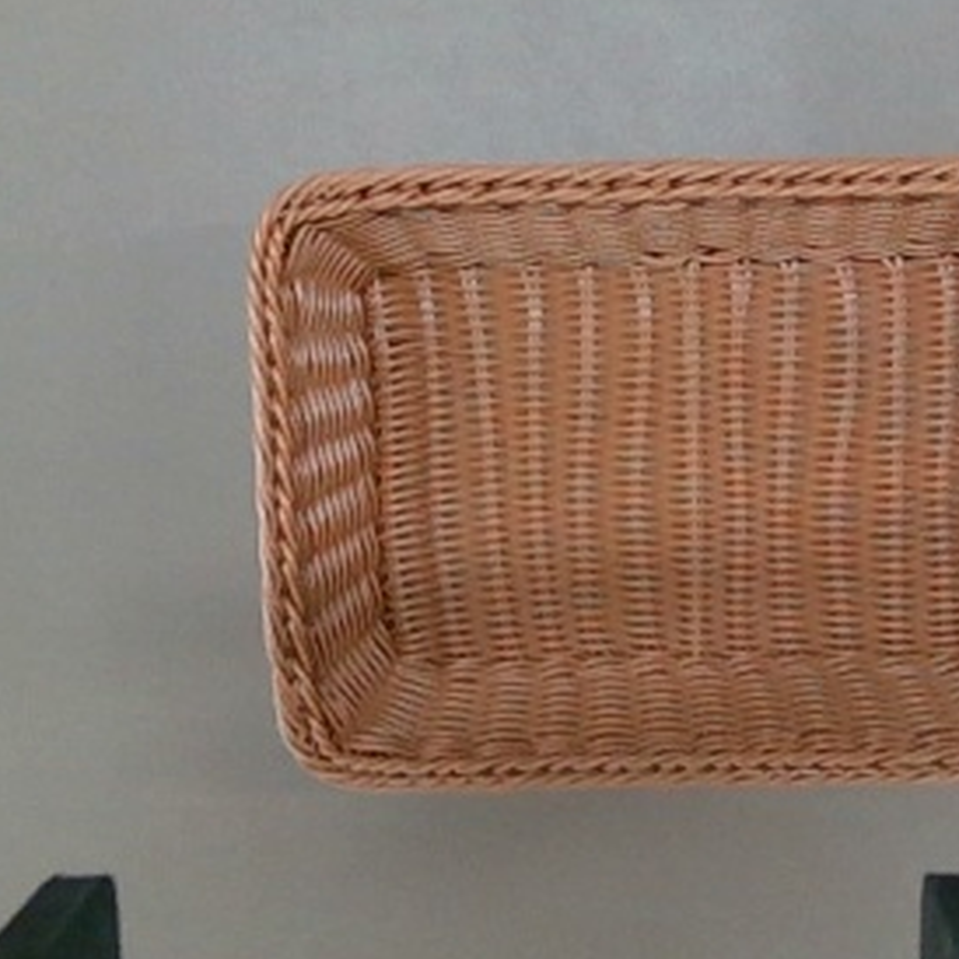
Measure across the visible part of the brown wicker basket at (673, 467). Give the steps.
Physical span ≈ 24.0 cm
Edge pixels: (695, 162), (703, 778)
Span in pixels = √((703 - 695)² + (778 - 162)²) = 616 px
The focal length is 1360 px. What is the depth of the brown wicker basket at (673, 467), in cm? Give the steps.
Distance = focal length · physical span / span in pixels = 1360 · 24.0 / 616 = 53.0 cm
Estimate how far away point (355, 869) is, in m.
0.607
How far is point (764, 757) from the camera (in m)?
0.534
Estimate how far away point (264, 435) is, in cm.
52.6
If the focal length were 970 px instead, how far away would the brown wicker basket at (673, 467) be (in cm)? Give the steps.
Distance = focal length · physical span / span in pixels = 970 · 24.0 / 616 = 37.8 cm
